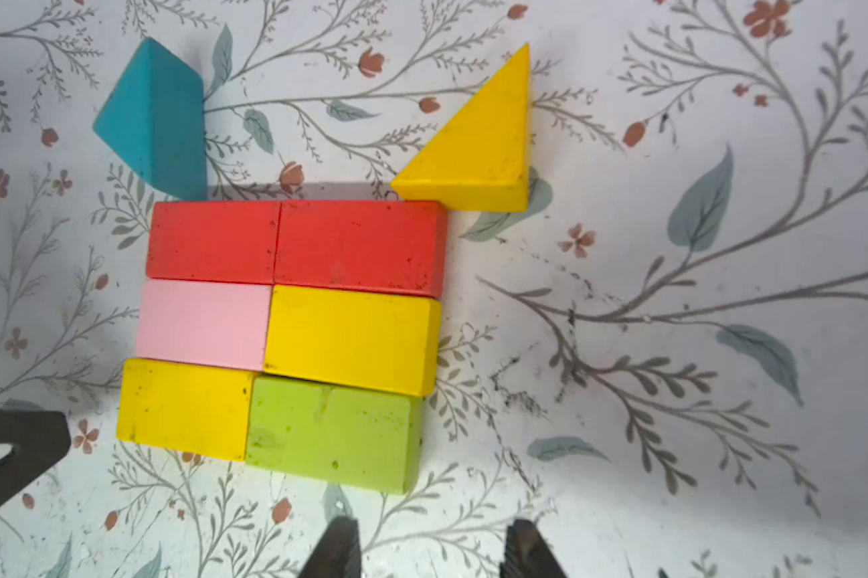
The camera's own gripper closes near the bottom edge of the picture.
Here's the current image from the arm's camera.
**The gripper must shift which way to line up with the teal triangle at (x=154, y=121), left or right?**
left

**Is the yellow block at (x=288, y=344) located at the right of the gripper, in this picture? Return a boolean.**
false

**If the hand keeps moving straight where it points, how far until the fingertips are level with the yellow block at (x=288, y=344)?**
about 7.3 cm

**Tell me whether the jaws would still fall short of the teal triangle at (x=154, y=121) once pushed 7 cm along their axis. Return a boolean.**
true

